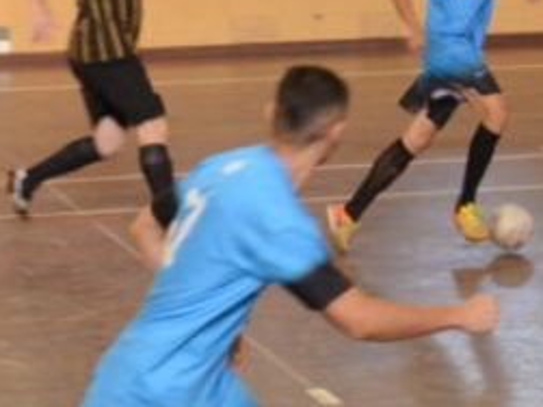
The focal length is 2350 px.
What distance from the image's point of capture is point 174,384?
620cm

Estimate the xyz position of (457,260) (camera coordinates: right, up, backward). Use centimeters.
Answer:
(104, -32, -1306)

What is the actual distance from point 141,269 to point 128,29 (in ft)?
5.27

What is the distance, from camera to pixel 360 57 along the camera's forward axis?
22.4 meters

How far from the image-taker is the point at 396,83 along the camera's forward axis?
20.3m

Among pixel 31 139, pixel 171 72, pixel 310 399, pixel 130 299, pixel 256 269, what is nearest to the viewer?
pixel 256 269

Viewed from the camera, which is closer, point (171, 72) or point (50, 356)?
point (50, 356)

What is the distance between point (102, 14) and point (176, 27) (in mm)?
8973

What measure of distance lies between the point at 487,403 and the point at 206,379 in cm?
391

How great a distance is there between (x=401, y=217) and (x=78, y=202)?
211 cm

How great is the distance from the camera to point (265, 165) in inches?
241

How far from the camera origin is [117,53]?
13715 millimetres

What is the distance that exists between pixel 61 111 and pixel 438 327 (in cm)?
1326

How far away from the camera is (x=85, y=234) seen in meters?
13.9

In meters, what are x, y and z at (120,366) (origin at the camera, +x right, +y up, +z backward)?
(-0.40, -0.43, -6.26)

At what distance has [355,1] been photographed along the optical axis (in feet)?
75.4

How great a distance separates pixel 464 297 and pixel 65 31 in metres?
10.5

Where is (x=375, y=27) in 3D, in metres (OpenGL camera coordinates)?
(1.02, 1.73, -23.05)

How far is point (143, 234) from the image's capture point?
22.7 ft

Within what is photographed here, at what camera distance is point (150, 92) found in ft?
45.7

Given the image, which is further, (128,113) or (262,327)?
(128,113)

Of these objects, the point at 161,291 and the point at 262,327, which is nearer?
the point at 161,291

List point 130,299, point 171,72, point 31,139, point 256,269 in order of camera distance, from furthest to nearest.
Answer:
point 171,72, point 31,139, point 130,299, point 256,269
